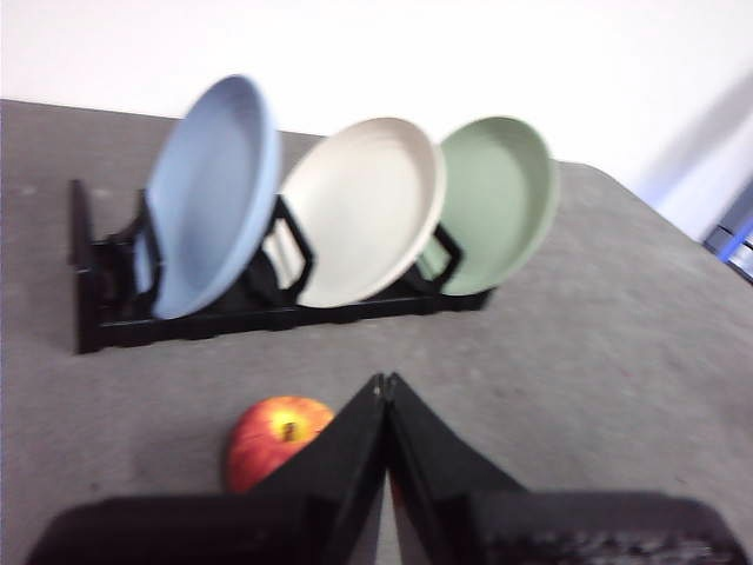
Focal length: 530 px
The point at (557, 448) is 0.0 centimeters above the work surface.
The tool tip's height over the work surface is 24.5 centimeters.
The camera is 34.3 centimeters above the work surface.
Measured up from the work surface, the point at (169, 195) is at 5.9 centimeters.
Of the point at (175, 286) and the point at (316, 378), the point at (316, 378) is lower.
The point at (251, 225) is 13.2 centimeters above the work surface.
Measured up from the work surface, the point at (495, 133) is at 16.2 centimeters.
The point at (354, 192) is 9.2 centimeters above the work surface.
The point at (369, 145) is 13.1 centimeters above the work surface.
